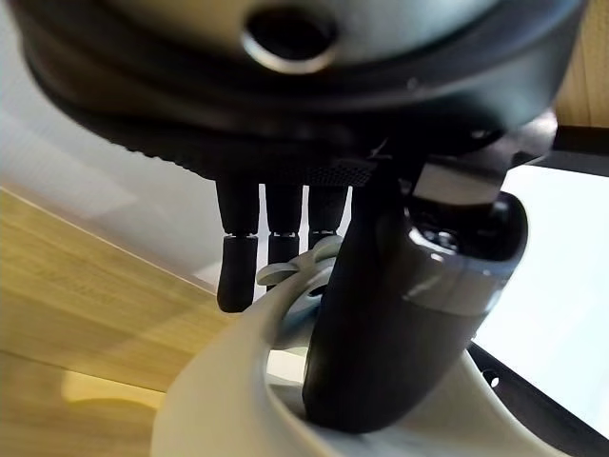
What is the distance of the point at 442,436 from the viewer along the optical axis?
0.086m

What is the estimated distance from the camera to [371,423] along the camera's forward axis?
0.257 ft

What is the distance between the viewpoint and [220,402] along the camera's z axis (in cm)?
7.6

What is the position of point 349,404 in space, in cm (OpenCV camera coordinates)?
(0.8, 4.4, 7.6)

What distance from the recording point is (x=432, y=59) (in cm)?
4.2

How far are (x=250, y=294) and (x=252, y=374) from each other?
72mm

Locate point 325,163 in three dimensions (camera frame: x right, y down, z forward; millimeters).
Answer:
(2, -18, 66)

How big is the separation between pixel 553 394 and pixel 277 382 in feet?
0.773

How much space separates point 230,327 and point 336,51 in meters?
0.085

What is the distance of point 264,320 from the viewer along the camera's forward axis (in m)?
0.089

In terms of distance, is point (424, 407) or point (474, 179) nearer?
point (474, 179)

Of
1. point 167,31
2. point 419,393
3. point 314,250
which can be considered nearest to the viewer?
point 167,31

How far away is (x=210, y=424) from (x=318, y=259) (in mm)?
62

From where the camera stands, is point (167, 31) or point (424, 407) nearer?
point (167, 31)

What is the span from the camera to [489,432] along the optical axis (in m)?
0.088

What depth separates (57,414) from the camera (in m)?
0.184

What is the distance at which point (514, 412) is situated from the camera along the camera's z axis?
0.162 meters

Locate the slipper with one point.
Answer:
(228, 409)
